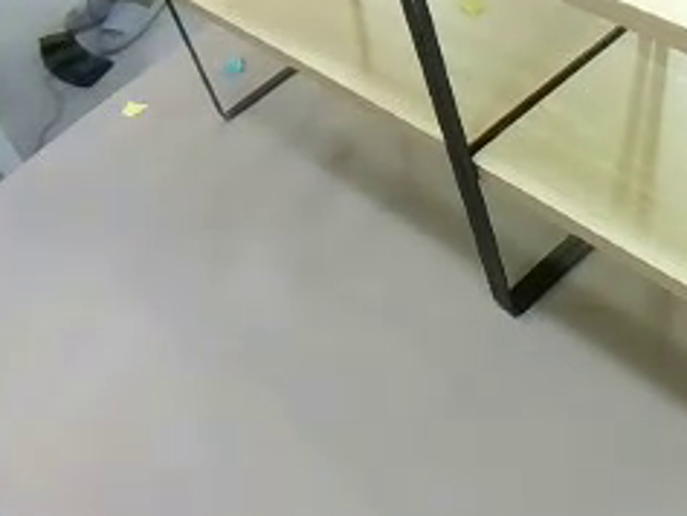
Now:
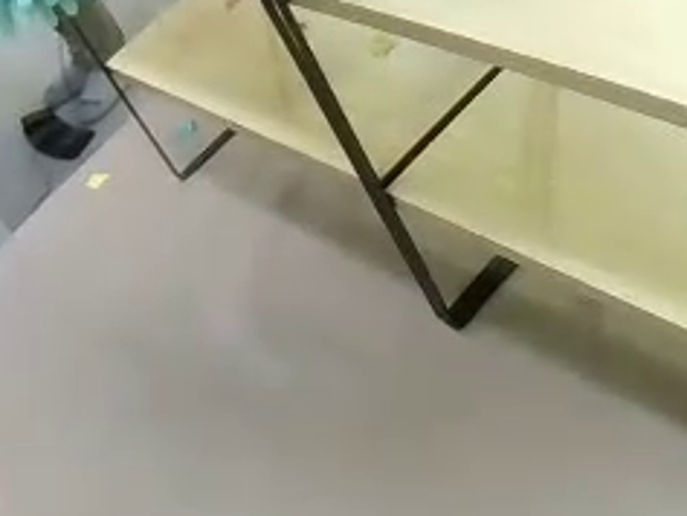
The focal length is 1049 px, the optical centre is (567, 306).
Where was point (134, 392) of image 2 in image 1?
[152, 338]
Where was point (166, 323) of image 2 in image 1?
[194, 269]
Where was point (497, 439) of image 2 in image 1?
[548, 438]
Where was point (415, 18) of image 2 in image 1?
out of view
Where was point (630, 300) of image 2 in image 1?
out of view
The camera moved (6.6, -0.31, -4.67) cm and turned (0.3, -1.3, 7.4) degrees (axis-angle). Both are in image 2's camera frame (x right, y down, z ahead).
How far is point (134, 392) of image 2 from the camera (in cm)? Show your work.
Same point in image 1: (152, 338)
Lens distortion: too large to triangulate
Depth ≈ 87.6 cm
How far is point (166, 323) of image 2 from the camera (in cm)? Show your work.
Same point in image 1: (194, 269)
Lens distortion: too large to triangulate
Depth ≈ 91.5 cm
